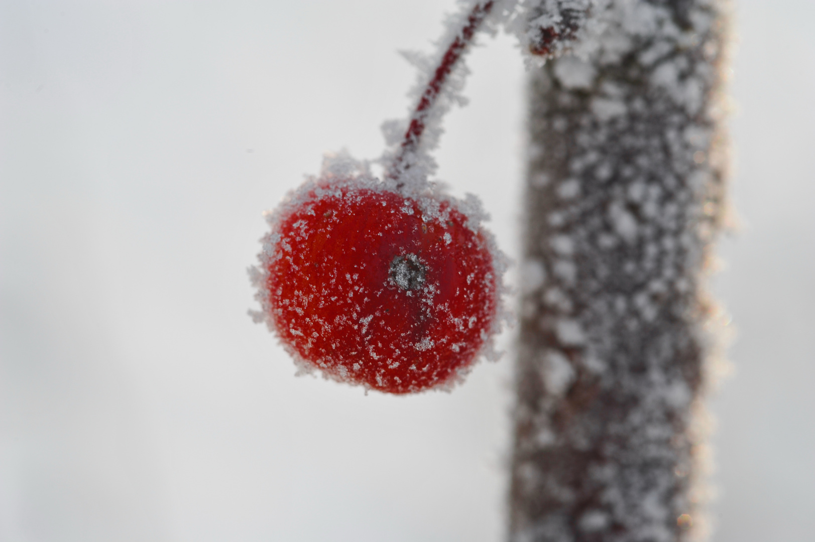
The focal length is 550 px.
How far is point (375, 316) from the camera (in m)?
0.026
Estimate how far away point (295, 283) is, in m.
0.027
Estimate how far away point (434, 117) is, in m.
0.027
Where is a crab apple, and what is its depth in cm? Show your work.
Location: (379, 285)
Edge pixels: (264, 244), (496, 327)
Span in pixels = √((496 − 264)² + (327 − 244)²) = 246 px
Actual span ≈ 1.2 cm
Depth = focal length × actual span / span in pixels = 550 × 1.2 / 246 = 2.7 cm
